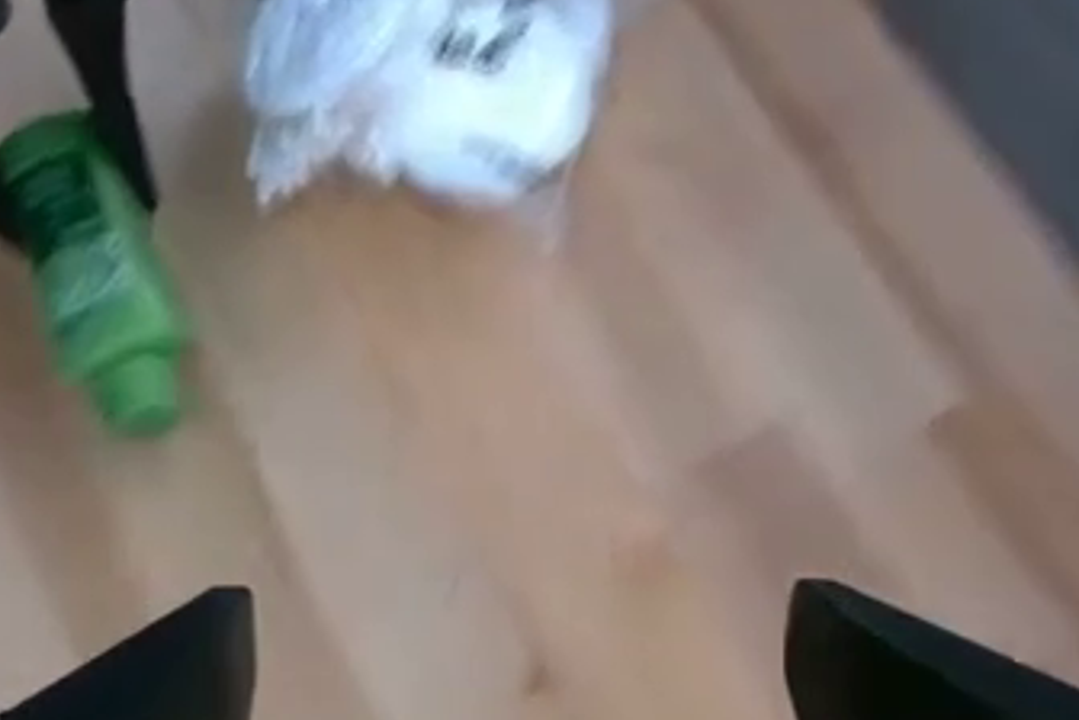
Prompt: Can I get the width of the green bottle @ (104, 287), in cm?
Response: 3.4 centimetres

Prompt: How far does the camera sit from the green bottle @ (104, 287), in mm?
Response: 291 millimetres

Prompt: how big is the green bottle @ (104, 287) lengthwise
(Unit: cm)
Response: 9.8 centimetres

